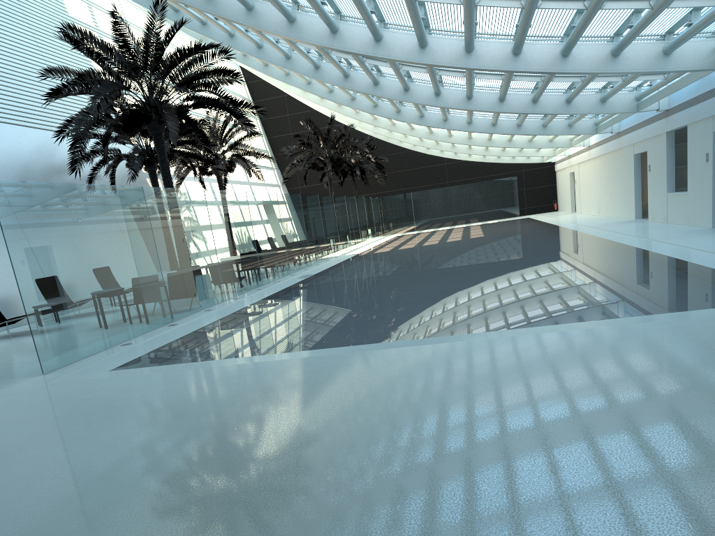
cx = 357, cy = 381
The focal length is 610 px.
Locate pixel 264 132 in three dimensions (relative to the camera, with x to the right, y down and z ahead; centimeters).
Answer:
(-663, -1786, 4365)

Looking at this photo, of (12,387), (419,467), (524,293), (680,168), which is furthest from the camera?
(680,168)

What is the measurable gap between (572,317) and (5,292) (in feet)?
48.8

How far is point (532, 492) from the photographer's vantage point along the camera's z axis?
10.4 feet

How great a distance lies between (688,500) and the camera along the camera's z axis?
2.87 metres

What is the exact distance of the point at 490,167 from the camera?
137ft

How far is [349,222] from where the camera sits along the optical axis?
30.9 m

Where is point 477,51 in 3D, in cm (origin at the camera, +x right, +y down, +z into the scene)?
(247, -677, 1248)

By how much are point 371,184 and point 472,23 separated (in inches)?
1329

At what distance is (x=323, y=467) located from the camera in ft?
12.7

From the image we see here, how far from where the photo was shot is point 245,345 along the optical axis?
29.0ft

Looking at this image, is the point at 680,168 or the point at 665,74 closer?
the point at 665,74

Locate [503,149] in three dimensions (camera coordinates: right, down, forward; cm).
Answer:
(818, -1306, 3422)

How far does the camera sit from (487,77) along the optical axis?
50.5ft

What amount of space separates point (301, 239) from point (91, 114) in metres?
9.49

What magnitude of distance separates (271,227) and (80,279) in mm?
10003

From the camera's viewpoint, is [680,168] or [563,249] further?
[680,168]

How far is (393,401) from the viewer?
5.02 m

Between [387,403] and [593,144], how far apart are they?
27.7m

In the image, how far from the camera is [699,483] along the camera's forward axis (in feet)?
9.85

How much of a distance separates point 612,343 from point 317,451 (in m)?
3.27

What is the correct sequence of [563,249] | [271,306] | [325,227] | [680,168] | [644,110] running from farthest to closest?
[325,227]
[680,168]
[644,110]
[563,249]
[271,306]

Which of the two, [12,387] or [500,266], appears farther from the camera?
[500,266]
